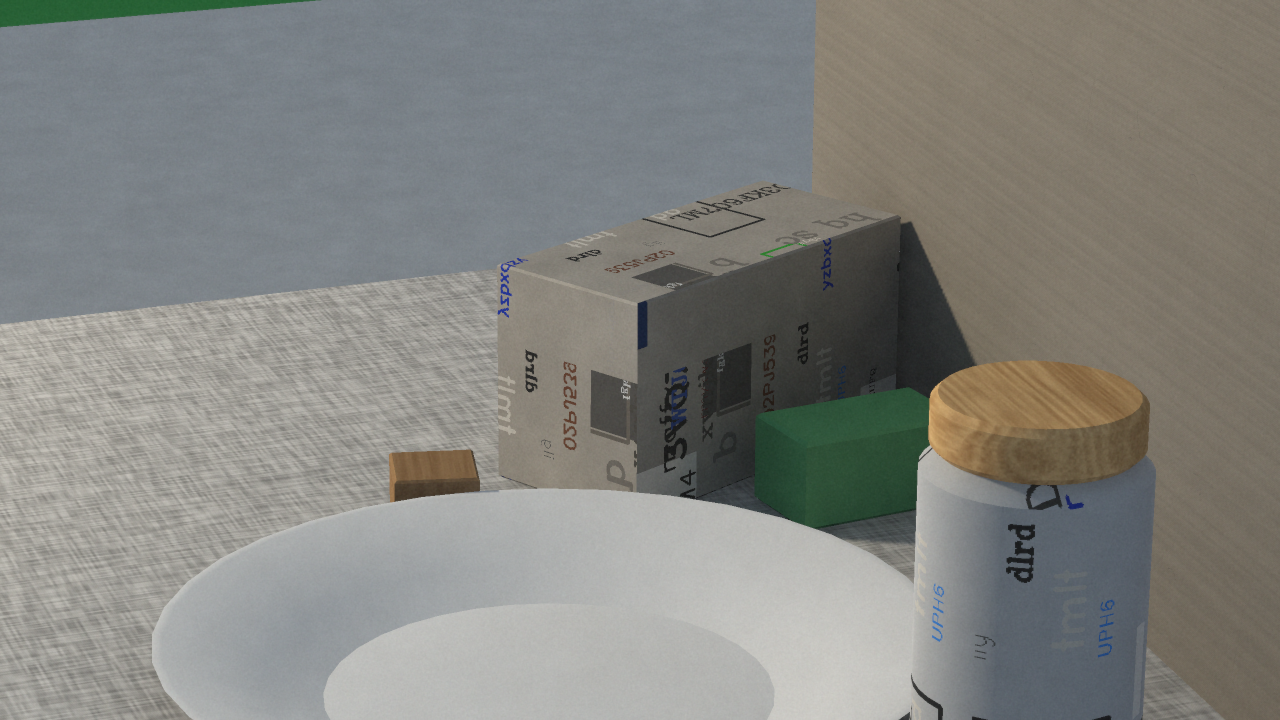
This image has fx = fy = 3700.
point-to-point distance the jar at x=1033, y=546–the block at x=842, y=457 ... 258 mm
point-to-point distance the box at x=690, y=338–the point at x=304, y=665 ... 193 mm
point-to-point distance the point at x=864, y=254–the point at x=78, y=269 ... 3268 mm
point-to-point distance the point at x=421, y=544–the point at x=181, y=568 ... 80 mm
point-to-point distance the point at x=29, y=582–the point at x=129, y=244 ... 3419 mm
nearer the camera, the point at x=129, y=244 or the jar at x=1033, y=546 ... the jar at x=1033, y=546
